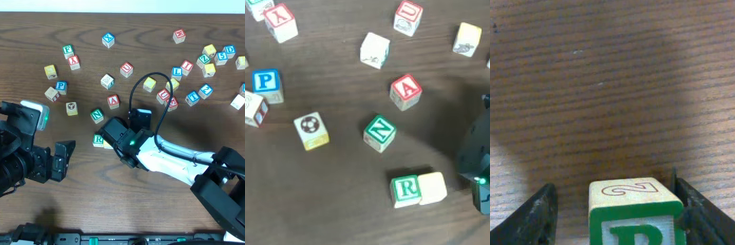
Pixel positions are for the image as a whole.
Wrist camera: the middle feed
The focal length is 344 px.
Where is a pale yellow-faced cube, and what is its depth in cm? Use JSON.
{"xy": [433, 188], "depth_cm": 40.0}
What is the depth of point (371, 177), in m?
0.422
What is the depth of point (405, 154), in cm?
43.9
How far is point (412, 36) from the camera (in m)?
0.494
